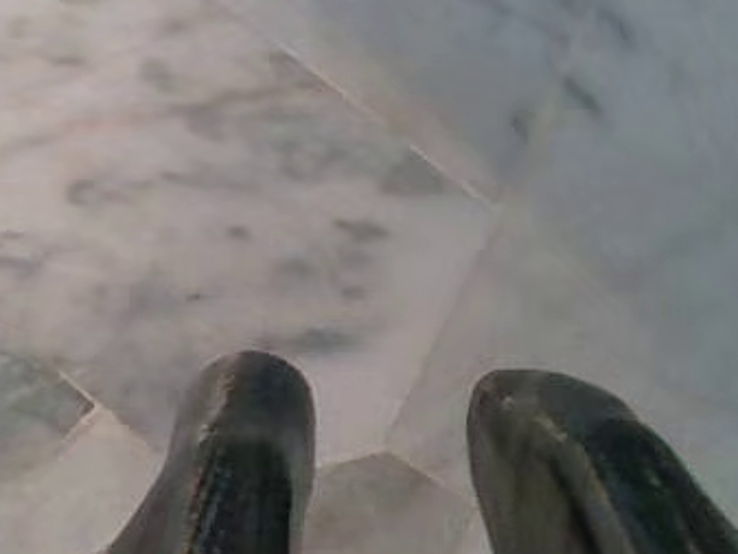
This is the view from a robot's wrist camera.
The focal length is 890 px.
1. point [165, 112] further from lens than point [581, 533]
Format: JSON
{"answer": true}
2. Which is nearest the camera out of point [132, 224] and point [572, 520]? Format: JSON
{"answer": "point [572, 520]"}
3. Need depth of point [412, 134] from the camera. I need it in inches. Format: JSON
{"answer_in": 28.6}
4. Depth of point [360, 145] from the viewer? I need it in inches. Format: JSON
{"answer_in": 28.2}
